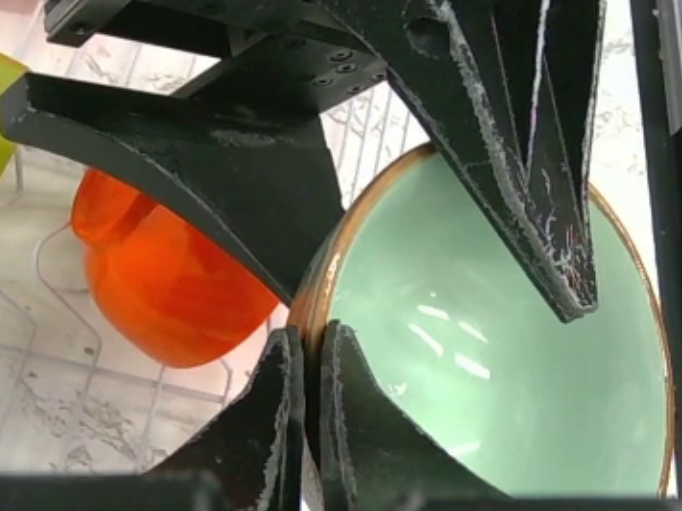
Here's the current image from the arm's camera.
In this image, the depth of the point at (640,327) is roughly 20.1 cm.
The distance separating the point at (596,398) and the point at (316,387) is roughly 12.0 cm.
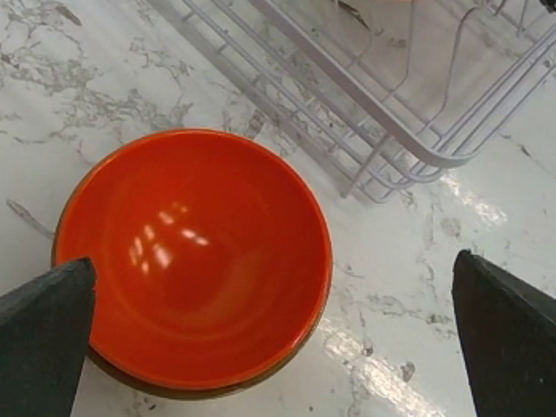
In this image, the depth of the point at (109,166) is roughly 26.8 cm.
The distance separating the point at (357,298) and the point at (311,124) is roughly 11.1 cm.
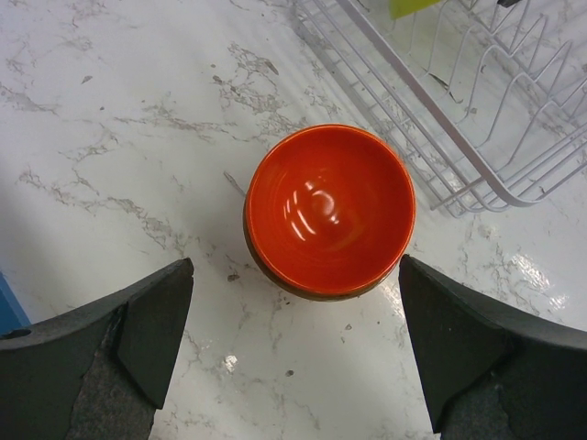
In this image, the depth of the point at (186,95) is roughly 36.1 cm.
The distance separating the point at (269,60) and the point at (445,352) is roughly 35.4 cm.
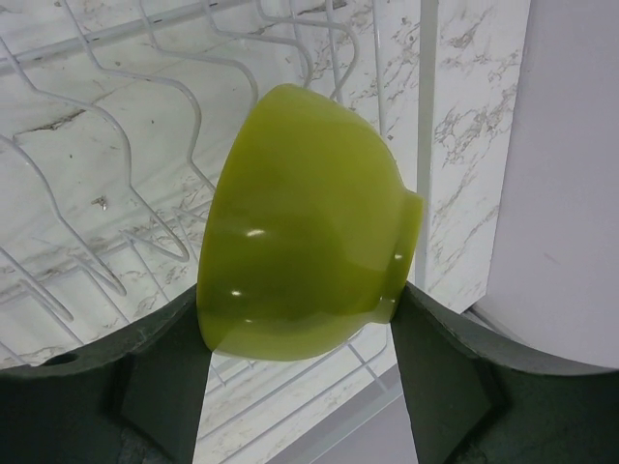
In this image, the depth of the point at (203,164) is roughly 25.8 cm.
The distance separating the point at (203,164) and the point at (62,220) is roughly 9.1 cm.
